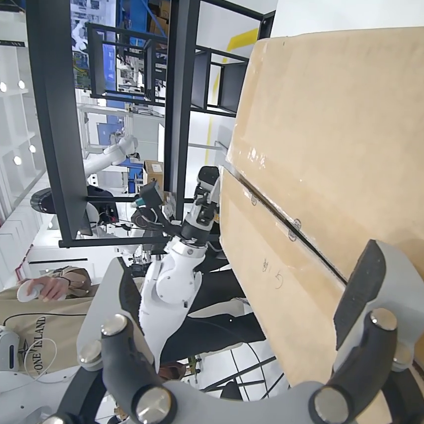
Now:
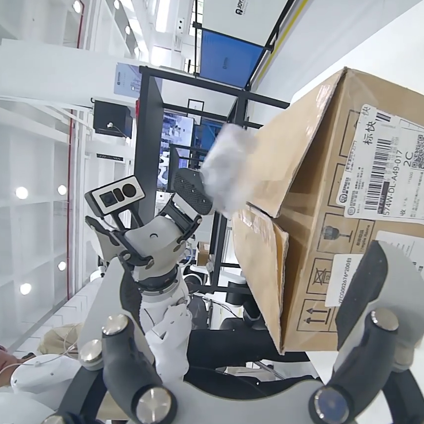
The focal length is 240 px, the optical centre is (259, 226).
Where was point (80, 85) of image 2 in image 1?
out of view
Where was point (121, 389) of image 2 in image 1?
on the gripper
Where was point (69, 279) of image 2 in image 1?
out of view
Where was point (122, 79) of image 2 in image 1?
out of view
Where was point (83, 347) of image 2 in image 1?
on the gripper
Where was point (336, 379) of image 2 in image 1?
on the gripper
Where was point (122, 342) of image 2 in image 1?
on the gripper
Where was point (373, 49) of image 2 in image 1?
out of view
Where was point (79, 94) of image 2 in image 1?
out of view
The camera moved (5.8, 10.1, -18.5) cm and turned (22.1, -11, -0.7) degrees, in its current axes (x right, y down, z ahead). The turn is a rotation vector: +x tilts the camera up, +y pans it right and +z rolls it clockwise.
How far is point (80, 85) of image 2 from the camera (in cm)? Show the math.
In image 1: out of view, so can't triangulate
Depth ~ 270.5 cm
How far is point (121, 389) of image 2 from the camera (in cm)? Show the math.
In image 1: it moves with the camera, so can't triangulate
Depth ~ 6.0 cm
